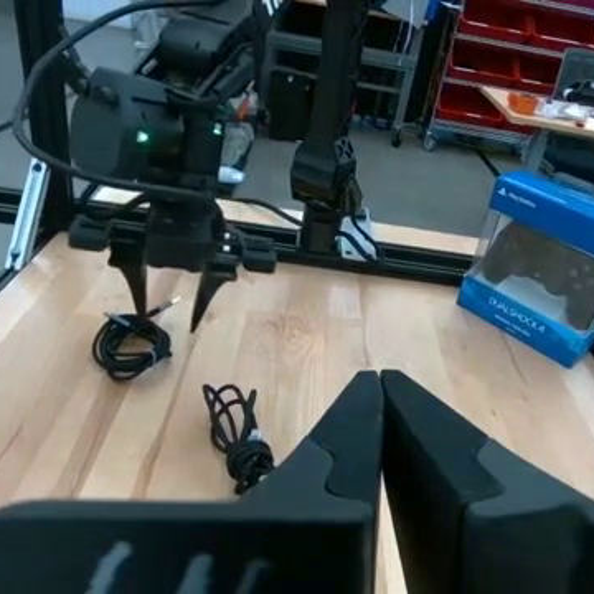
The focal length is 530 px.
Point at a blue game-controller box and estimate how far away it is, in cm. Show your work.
Location: (561, 241)
Edge pixels: (510, 334), (581, 192)
Apparent span = sqrt((581 - 510)^2 + (334 - 192)^2) = 159 px
Actual span: about 19.1 cm
Distance from the camera = focal length * actual span / apparent span = 530 * 19.1 / 159 = 63.7 cm
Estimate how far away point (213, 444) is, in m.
0.459
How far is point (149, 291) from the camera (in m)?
0.641
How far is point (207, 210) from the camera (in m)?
0.436
